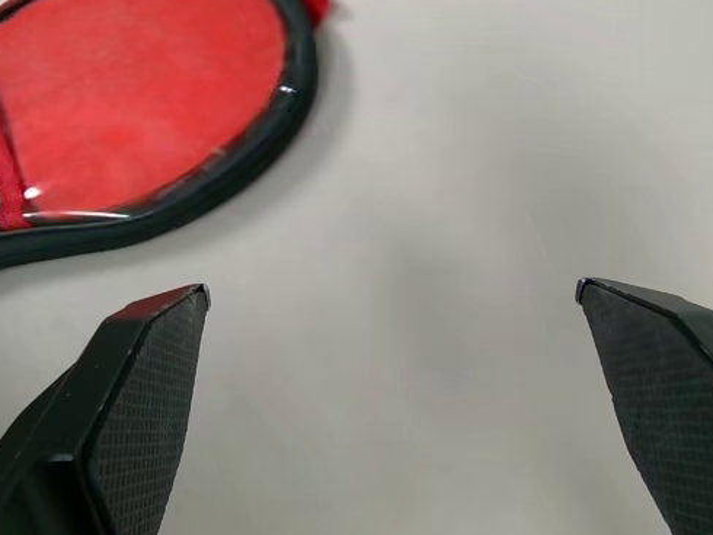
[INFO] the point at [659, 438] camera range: 8 cm
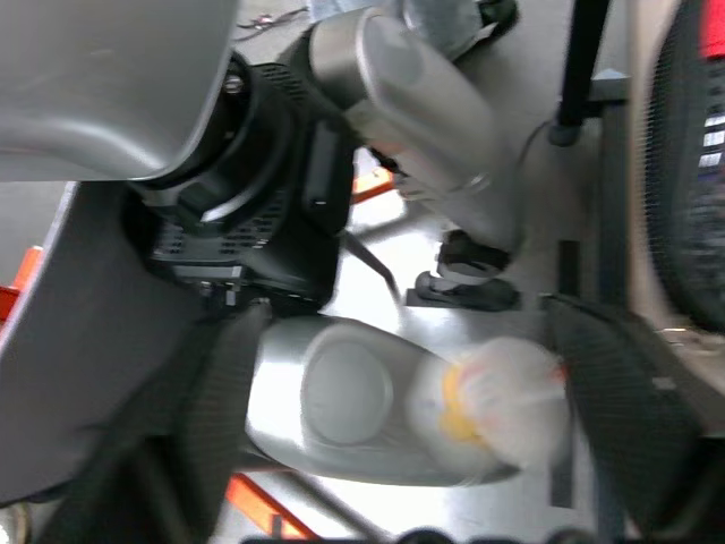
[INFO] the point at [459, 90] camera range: 34 cm
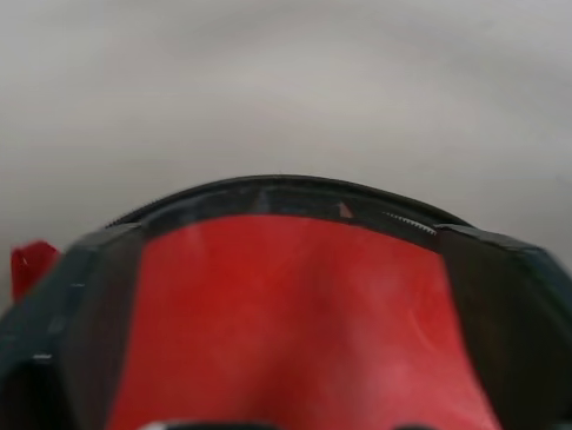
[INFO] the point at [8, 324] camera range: 6 cm
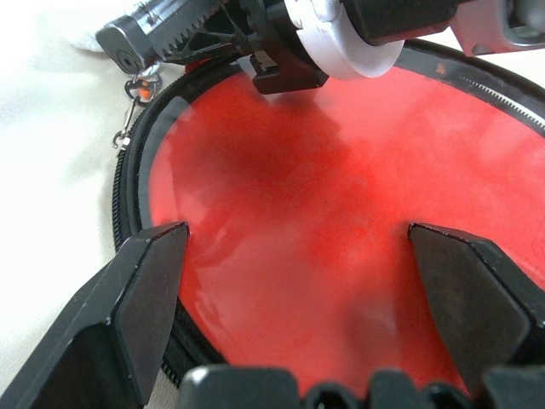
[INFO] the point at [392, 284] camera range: 10 cm
